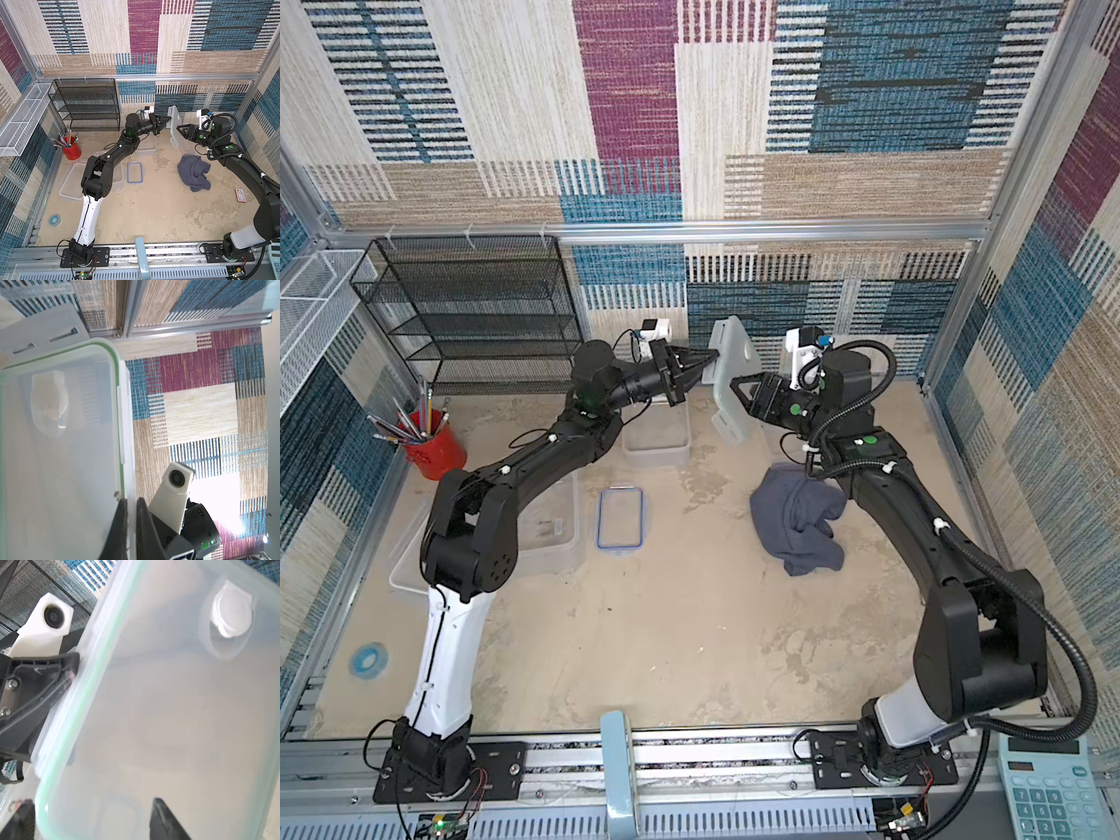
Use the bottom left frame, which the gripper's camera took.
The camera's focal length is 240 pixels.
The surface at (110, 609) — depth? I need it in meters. Roughly 0.128 meters.
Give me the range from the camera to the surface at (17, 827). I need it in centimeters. Depth: 7.4 centimeters.
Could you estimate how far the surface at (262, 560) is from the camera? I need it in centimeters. The surface at (262, 560) sits about 35.9 centimeters away.
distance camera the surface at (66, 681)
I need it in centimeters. Approximately 14.8 centimeters.
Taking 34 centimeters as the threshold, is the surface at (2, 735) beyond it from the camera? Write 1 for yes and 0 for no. 0
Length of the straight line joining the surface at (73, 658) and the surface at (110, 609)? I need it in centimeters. Approximately 4.0 centimeters.
